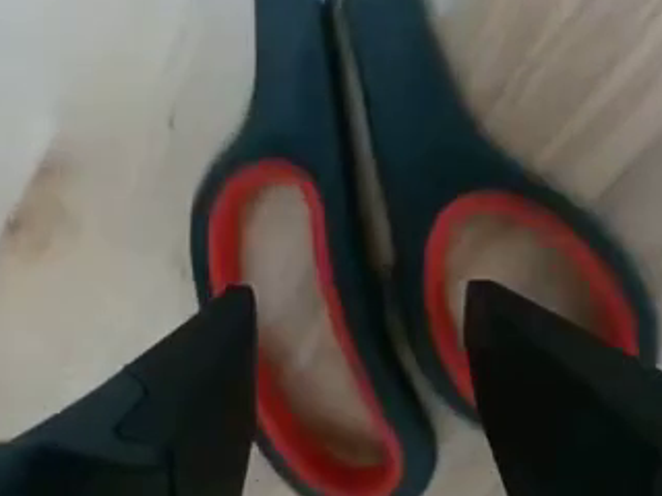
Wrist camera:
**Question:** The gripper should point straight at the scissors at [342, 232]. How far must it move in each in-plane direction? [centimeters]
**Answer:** The move is 0.2 cm to the left and 0.9 cm up.

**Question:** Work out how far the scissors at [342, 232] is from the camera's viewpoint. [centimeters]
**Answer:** Looks like 11.9 cm.

